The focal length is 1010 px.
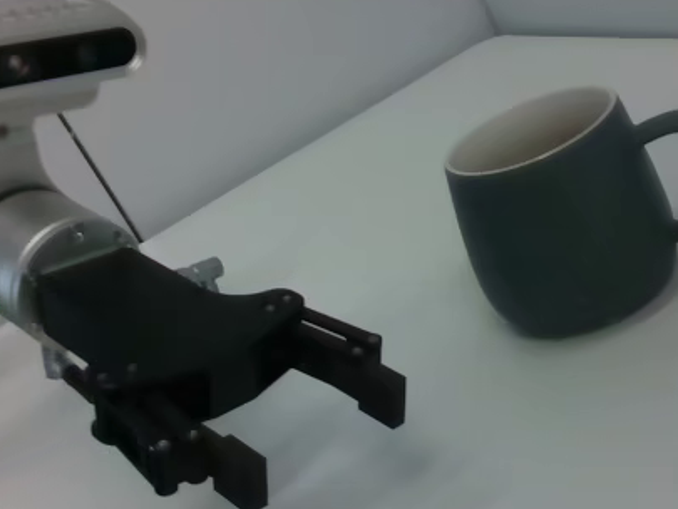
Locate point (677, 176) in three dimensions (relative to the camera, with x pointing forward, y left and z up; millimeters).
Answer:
(533, -180, 42)

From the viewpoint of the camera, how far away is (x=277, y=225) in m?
0.74

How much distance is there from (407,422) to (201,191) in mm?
454

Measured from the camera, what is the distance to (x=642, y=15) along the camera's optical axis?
72.7 cm

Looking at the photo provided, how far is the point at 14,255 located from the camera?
1.322ft

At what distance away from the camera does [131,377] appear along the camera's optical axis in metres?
0.34

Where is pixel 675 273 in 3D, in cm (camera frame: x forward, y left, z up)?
(45.0, -15.2, -0.9)

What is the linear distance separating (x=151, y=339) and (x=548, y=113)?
0.726 ft

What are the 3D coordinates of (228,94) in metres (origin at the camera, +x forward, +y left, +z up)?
(0.842, 0.089, 0.130)

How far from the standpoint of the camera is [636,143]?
0.43 meters

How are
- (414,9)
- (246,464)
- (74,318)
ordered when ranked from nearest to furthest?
(246,464) → (74,318) → (414,9)

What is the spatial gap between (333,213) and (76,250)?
0.32m

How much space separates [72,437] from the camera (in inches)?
22.80

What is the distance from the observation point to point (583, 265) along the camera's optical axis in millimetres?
424

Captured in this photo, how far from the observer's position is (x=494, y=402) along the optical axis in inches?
16.77

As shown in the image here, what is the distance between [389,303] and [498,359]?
10.9 cm

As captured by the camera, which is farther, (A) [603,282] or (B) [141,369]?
(A) [603,282]

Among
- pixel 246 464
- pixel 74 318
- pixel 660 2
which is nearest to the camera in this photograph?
pixel 246 464

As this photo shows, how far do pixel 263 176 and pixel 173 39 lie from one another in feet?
0.42

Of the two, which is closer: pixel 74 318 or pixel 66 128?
pixel 74 318

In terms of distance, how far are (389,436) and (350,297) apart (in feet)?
0.49

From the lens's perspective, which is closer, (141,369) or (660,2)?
(141,369)

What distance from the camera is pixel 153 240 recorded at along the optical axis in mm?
834
